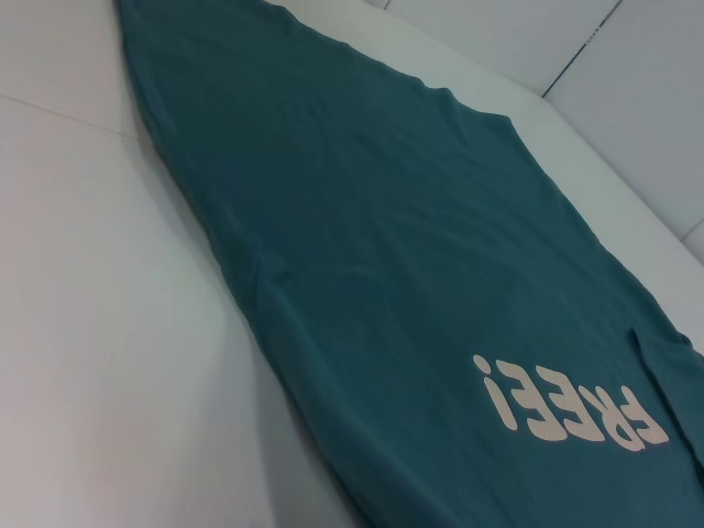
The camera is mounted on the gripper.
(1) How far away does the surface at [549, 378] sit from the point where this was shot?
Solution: 430mm.
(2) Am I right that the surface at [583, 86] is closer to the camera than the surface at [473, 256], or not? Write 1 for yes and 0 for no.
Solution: 0
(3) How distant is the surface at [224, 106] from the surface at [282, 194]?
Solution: 91mm.
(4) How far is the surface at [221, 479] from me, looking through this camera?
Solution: 241mm.
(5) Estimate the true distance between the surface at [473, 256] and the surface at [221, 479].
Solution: 316mm.
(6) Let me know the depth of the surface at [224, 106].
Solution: 461mm.
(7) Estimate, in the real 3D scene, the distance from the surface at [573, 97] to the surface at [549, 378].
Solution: 898mm.
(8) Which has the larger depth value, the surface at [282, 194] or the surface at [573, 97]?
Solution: The surface at [573, 97].
